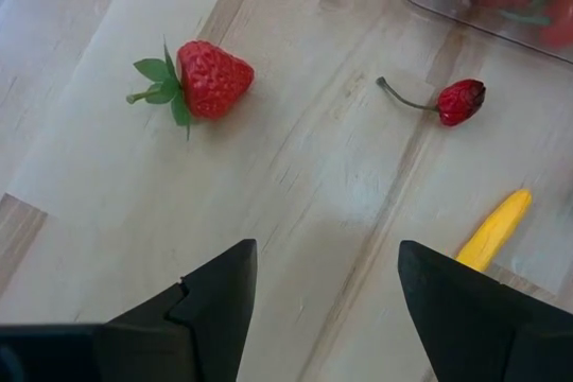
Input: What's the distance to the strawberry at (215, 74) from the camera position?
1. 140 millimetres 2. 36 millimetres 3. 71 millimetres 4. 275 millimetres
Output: 1.
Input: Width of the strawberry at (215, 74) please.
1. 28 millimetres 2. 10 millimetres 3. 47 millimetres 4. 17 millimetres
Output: 1.
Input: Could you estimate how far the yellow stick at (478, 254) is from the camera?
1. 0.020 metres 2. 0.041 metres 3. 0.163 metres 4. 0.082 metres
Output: 3.
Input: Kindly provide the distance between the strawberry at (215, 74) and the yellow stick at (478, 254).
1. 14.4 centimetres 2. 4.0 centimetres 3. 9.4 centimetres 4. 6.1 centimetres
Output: 1.
